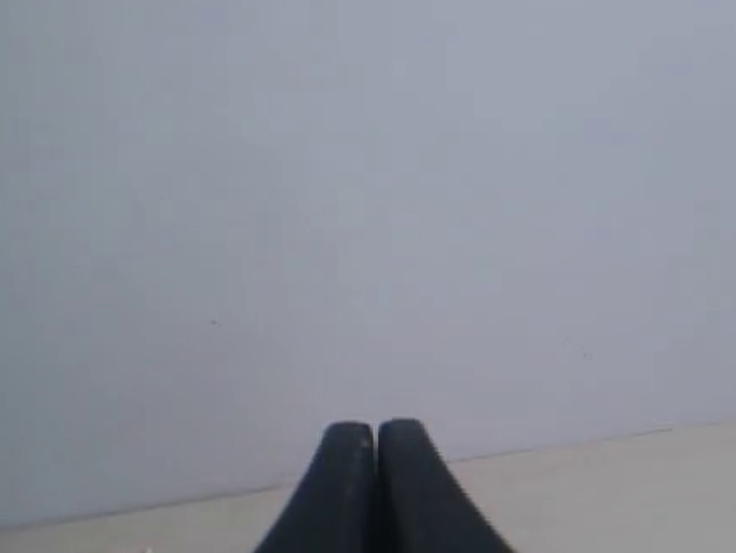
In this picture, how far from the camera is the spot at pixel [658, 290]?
68.3 centimetres
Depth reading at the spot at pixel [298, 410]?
72.8 centimetres
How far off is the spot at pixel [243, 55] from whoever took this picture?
62.0 centimetres
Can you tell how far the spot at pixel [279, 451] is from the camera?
74.3 centimetres
